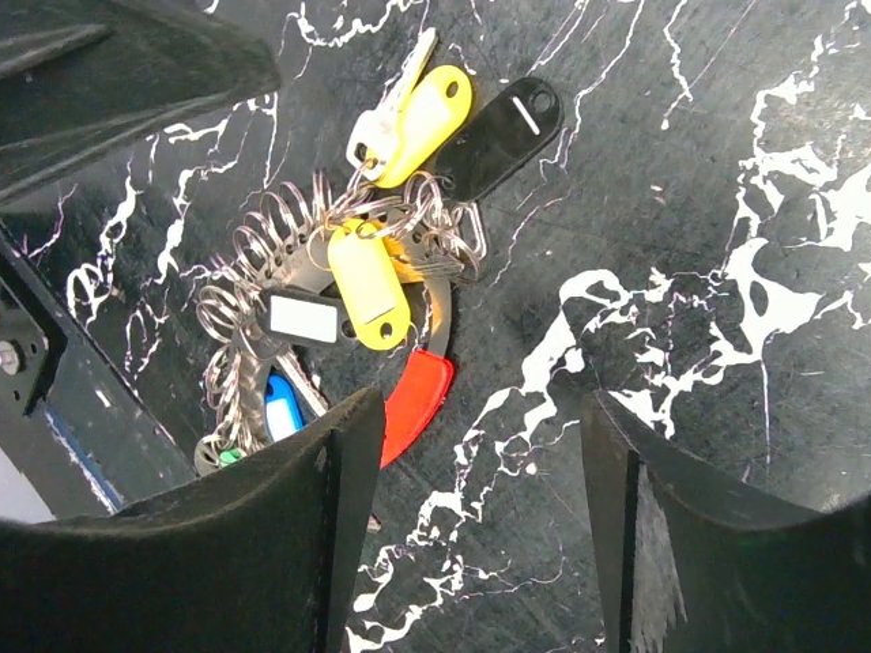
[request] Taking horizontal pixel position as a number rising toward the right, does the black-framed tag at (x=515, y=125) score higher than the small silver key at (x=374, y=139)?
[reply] yes
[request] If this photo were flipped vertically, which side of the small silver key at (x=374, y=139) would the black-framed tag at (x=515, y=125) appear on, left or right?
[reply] right
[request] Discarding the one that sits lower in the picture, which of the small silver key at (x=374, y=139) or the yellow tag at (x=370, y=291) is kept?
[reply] the small silver key
